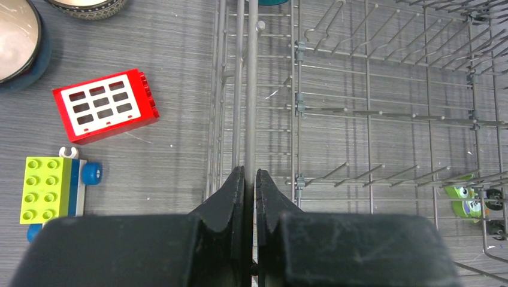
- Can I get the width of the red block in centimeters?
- About 7 cm.
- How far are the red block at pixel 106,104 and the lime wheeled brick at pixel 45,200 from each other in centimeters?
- About 12 cm.
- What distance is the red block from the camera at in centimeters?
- About 30 cm.
